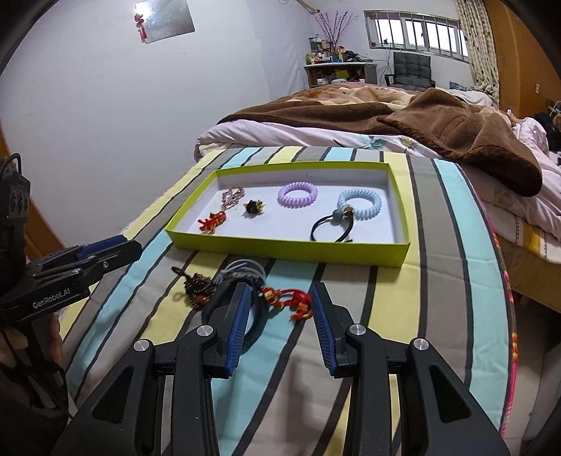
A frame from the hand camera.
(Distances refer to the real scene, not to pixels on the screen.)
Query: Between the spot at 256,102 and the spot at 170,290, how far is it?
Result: 72.9 in
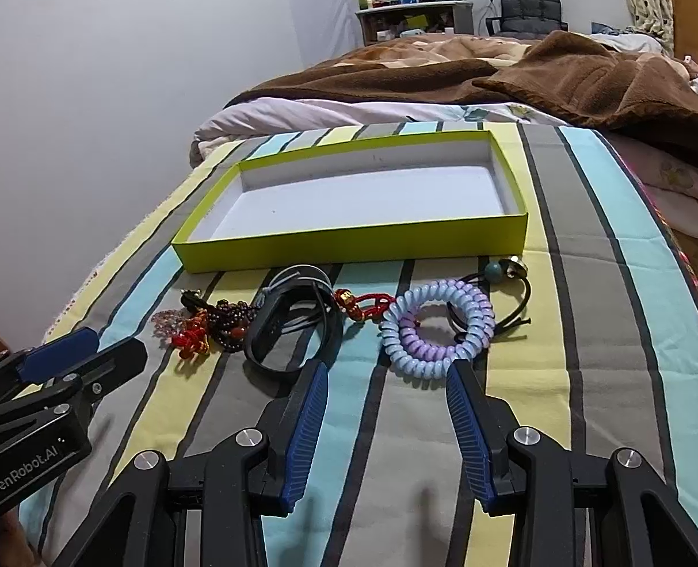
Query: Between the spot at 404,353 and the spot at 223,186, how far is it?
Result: 10.9 in
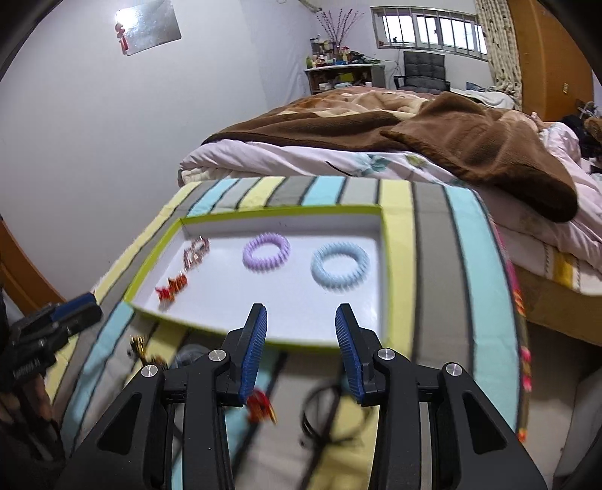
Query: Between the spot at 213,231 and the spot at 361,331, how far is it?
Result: 10.5 in
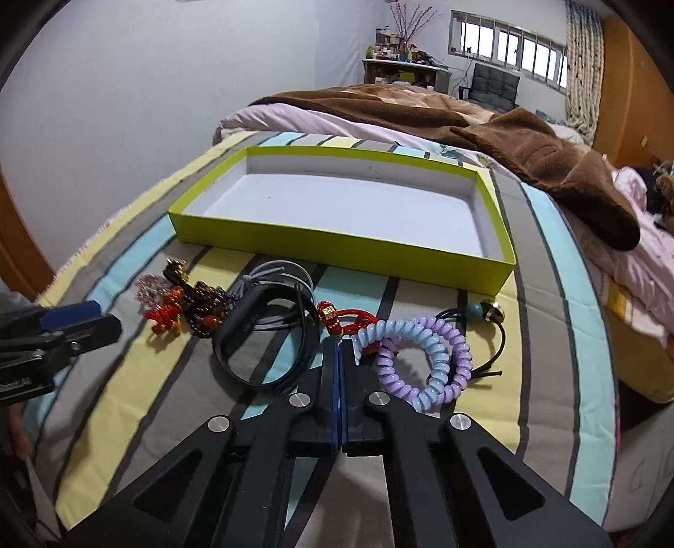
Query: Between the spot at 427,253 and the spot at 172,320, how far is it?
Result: 6.6 in
